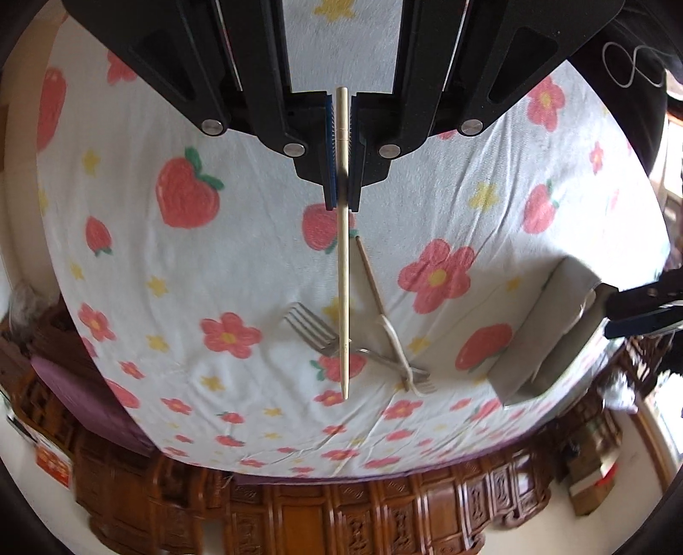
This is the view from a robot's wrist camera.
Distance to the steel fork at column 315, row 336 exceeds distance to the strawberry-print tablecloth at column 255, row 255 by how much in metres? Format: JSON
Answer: {"answer_m": 0.028}
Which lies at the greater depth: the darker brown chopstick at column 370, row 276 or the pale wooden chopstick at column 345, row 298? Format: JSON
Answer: {"answer": "darker brown chopstick"}
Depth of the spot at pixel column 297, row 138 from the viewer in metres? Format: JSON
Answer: {"answer_m": 0.073}
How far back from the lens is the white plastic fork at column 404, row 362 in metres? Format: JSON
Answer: {"answer_m": 0.249}
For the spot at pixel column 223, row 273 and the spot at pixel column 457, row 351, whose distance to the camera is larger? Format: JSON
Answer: {"answer": "spot at pixel column 457, row 351"}
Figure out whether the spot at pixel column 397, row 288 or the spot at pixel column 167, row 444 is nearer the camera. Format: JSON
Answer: {"answer": "spot at pixel column 397, row 288"}
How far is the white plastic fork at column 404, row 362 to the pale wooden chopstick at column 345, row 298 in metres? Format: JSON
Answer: {"answer_m": 0.134}
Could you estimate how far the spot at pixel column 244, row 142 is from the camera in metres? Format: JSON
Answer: {"answer_m": 0.135}
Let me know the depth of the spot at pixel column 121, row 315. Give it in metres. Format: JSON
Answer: {"answer_m": 0.183}
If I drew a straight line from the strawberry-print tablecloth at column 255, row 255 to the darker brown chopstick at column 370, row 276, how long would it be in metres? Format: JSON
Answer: {"answer_m": 0.084}
